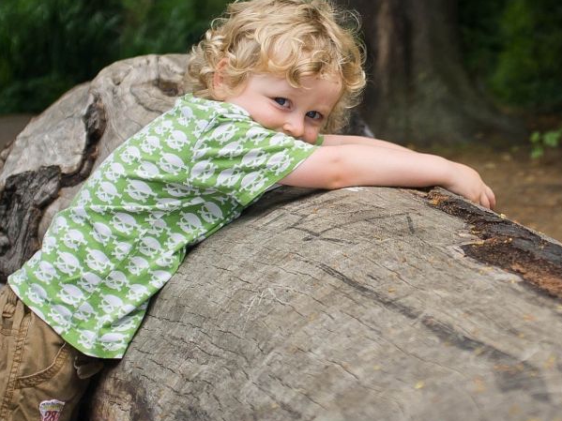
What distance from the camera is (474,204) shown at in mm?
2246

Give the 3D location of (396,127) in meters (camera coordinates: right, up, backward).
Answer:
(0.90, 0.64, -7.25)

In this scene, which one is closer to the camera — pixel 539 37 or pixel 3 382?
pixel 3 382

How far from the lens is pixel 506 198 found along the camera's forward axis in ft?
19.0

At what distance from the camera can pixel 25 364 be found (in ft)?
7.87

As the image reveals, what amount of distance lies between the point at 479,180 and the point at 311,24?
603 millimetres

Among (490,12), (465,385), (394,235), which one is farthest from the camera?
(490,12)

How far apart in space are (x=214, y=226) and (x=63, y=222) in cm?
42

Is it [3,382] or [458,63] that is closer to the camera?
[3,382]

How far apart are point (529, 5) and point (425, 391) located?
866 centimetres

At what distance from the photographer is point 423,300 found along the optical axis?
1699 mm

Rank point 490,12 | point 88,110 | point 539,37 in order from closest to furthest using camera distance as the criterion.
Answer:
1. point 88,110
2. point 539,37
3. point 490,12

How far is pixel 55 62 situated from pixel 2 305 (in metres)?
7.67

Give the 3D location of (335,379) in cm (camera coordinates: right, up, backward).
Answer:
(9, -29, -161)

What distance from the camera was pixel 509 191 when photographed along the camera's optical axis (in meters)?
5.94

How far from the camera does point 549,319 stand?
155 cm

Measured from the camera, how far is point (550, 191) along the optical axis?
588 centimetres

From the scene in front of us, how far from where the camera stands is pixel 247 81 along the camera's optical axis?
2.42 meters

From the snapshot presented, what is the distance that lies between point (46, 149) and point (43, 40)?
7027mm

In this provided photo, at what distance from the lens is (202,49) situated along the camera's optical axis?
266 cm

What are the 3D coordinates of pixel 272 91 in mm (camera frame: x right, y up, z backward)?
(-22, 305, -2390)

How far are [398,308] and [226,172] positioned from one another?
2.37ft

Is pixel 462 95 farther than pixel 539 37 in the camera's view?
No
